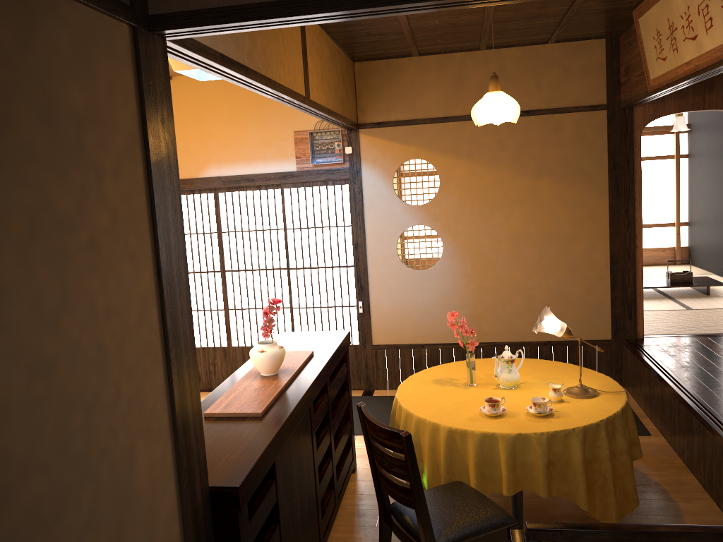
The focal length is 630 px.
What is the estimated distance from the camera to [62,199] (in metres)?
1.43

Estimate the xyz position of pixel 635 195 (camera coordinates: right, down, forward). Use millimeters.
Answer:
(2348, -496, 5371)

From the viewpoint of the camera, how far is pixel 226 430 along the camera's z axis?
260 cm

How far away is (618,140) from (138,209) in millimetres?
4619

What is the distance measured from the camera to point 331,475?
3.58m

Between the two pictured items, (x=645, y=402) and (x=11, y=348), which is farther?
(x=645, y=402)

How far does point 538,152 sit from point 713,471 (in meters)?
2.87

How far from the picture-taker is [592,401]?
3.41 metres

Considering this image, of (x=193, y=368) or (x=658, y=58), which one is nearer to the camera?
(x=193, y=368)

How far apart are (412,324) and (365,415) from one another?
310 cm

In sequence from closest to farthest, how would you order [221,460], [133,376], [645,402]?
[133,376] → [221,460] → [645,402]

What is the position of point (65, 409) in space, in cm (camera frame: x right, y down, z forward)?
(-67, 35, 141)

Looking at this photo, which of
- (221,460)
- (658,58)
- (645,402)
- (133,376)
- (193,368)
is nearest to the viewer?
(133,376)

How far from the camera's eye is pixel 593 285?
552cm

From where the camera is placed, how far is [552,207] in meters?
5.49

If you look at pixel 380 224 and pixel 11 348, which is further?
pixel 380 224

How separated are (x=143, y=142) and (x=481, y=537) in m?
2.12

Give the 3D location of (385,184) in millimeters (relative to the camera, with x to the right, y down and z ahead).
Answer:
(215, -622, 5692)

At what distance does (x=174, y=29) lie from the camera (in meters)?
1.84

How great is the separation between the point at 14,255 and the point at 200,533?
1.20 meters

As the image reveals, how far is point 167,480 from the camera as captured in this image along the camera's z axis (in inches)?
73.4

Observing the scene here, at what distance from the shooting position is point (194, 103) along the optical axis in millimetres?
5876

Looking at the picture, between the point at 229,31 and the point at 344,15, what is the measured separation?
363 mm
